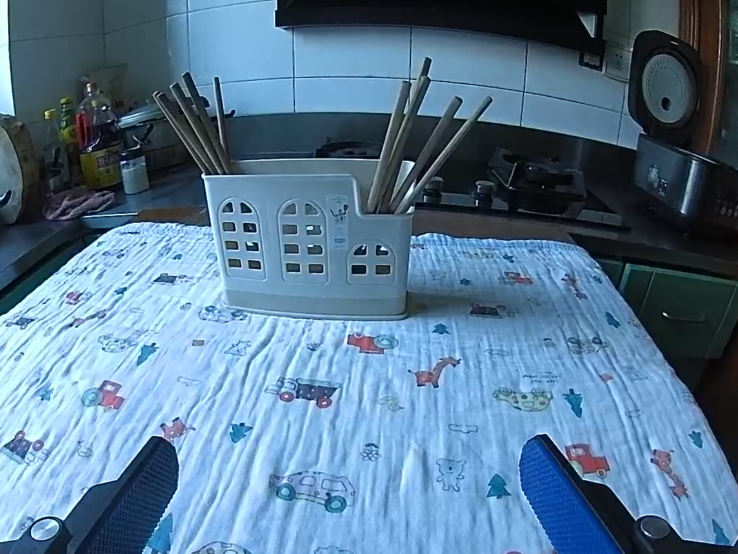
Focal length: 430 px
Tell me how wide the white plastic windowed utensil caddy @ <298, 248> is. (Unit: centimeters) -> 18.6 cm
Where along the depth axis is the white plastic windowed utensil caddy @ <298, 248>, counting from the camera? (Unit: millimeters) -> 383 mm
